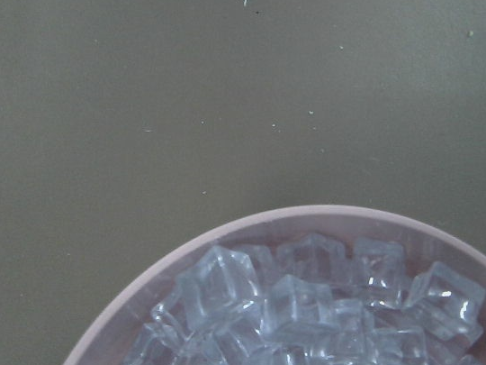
Quick check: width of the ice at pixel (x=444, y=301)? (Unit: millimeters) Reply in plain English.
Answer: The ice at pixel (x=444, y=301) has a width of 30 mm.
